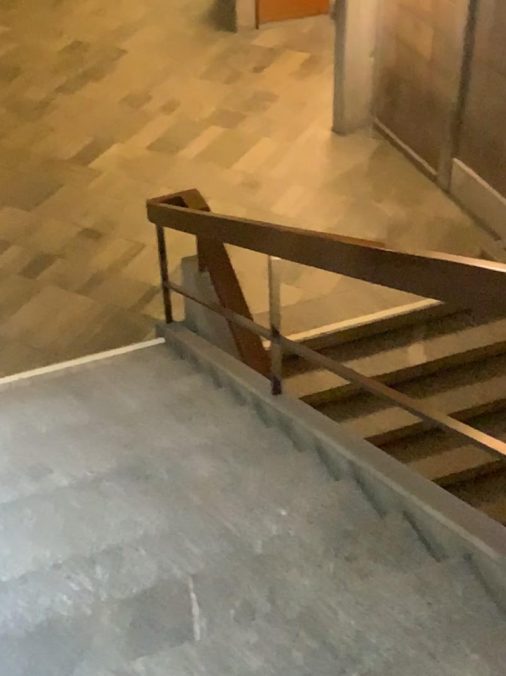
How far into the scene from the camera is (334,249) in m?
3.00

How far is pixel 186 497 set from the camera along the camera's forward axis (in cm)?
372

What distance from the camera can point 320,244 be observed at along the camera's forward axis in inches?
121

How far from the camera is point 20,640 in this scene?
2847 mm

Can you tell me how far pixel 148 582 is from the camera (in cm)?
308

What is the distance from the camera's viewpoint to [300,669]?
2499mm

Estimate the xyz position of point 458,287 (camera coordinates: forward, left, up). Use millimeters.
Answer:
(2521, -504, 125)

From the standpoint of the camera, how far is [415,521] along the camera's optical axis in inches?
124

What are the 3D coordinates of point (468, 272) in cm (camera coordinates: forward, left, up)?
(250, -52, 16)

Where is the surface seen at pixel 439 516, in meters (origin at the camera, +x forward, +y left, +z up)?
(2.98, -0.54, -0.52)

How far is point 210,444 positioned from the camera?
4233 mm

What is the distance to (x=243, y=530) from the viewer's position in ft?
11.0
